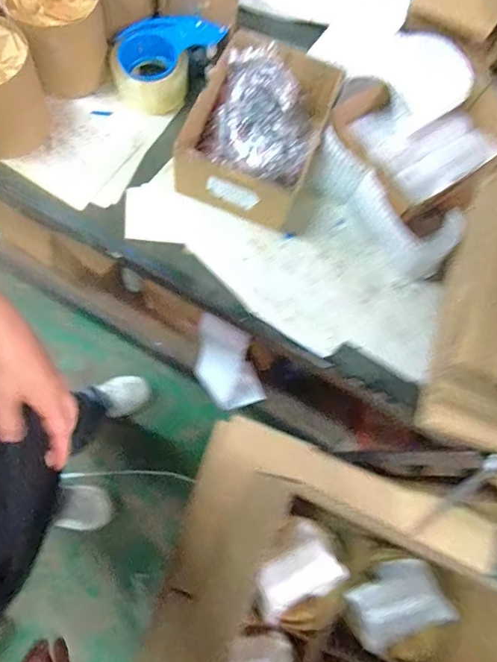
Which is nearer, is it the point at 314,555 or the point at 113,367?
the point at 314,555

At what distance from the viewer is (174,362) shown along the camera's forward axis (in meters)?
1.268

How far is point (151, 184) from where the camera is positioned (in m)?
0.565

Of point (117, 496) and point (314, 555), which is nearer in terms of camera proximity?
point (314, 555)

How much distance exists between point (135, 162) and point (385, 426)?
2.041 feet

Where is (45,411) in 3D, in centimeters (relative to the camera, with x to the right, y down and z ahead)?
(-18.4, 7.2, 38.6)

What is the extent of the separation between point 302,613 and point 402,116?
0.623 m

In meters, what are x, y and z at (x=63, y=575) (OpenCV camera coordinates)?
(-0.468, 0.606, 1.098)

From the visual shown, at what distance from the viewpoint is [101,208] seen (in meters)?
0.543

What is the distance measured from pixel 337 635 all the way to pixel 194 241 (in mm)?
511

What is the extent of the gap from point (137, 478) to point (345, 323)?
2.779 feet

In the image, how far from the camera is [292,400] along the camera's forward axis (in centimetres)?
94.2

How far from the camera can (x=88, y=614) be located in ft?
3.519

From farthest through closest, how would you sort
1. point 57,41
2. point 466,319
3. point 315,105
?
point 315,105
point 57,41
point 466,319

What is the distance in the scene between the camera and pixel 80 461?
114.4 cm

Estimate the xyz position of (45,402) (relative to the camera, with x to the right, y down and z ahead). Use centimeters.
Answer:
(-18.4, 6.3, 38.4)

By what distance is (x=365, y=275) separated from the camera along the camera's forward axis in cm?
57.1

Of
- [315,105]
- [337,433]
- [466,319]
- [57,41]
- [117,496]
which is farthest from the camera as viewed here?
[117,496]

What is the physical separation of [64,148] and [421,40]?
50.4 centimetres

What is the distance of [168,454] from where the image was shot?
120.1cm

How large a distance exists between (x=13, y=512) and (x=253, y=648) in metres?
0.319

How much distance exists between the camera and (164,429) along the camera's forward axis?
121.6 cm

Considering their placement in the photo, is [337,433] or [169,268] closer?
[169,268]
